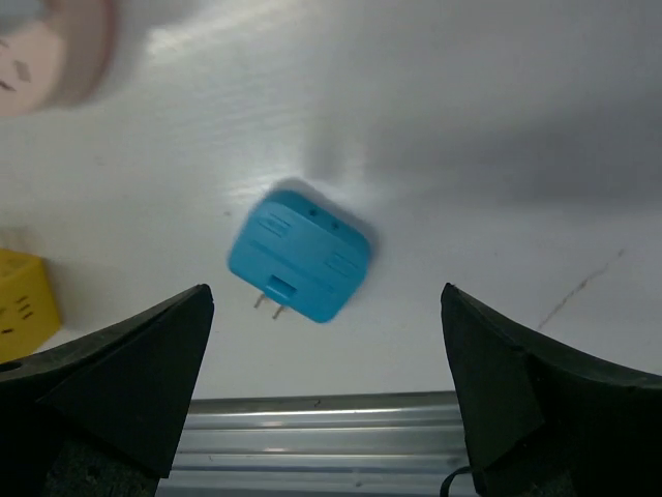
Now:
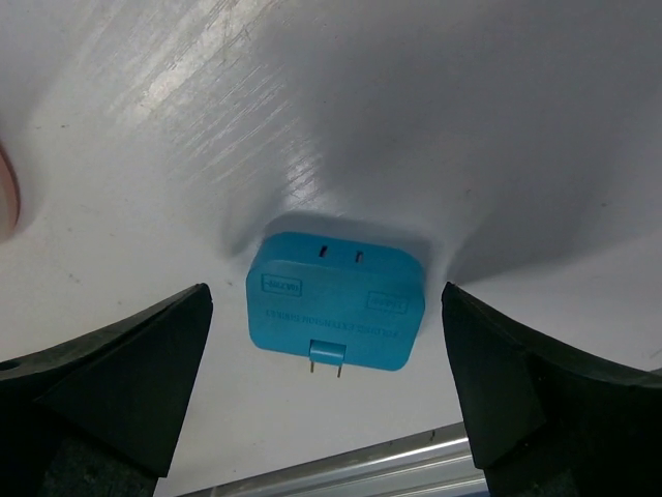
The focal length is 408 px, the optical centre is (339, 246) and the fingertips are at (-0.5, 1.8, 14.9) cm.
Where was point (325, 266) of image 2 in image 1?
[312, 222]
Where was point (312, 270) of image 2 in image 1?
[302, 222]
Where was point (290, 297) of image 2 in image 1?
[275, 235]
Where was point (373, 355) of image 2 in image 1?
[310, 304]
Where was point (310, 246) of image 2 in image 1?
[305, 206]
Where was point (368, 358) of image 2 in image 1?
[306, 306]
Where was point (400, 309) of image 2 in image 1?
[347, 273]
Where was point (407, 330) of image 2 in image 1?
[344, 291]
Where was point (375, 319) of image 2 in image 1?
[327, 275]
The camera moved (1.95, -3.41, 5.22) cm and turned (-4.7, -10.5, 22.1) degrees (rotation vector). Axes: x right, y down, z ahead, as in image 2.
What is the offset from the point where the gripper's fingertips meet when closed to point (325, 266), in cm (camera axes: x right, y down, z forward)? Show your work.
Same point in image 1: (312, 222)
Lens distortion: small
Corrected for the turn = (312, 222) rotated by (4.7, 10.5, -22.1) degrees = (372, 187)
Shift in y = 187 - 266 = -79 px
Pixels from centre = 187 - 246 = -59 px
Depth = (focal length × move down - pixels from centre × move ahead) / shift = (408 × (-3.41) - (-59) × 5.22) / (-79) = (-1391.28 - (-307.98)) / (-79) = -1083.3 / (-79) = 13.7 cm
Right of the camera = (x - centre x) × depth / focal length = (325 - 339) × 13.7 / 408 = -0.5 cm
Down from the camera = (y - centre y) × depth / focal length = (266 - 246) × 13.7 / 408 = 0.7 cm
Offset = (right, down, depth) - fingertips = (-0.5, 0.7, 13.7) - (-0.5, 1.8, 14.9) = (0.0, -1.1, -1.2) cm
Between the fingers? maybe
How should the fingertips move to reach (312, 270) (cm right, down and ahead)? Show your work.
Same point in image 1: (302, 222)
Lens distortion: small
Corrected for the turn = (302, 222) rotated by (4.7, 10.5, -22.1) degrees = (362, 190)
Shift in y = 190 - 270 = -80 px
Pixels from centre = 190 - 246 = -56 px
Depth = (focal length × move down - pixels from centre × move ahead) / shift = (408 × (-3.41) - (-56) × 5.22) / (-80) = (-1391.28 - (-292.32)) / (-80) = -1098.96 / (-80) = 13.7 cm
Right of the camera = (x - centre x) × depth / focal length = (312 - 339) × 13.7 / 408 = -0.9 cm
Down from the camera = (y - centre y) × depth / focal length = (270 - 246) × 13.7 / 408 = 0.8 cm
Offset = (right, down, depth) - fingertips = (-0.9, 0.8, 13.7) - (-0.5, 1.8, 14.9) = (-0.4, -1.0, -1.2) cm
Between the fingers? maybe
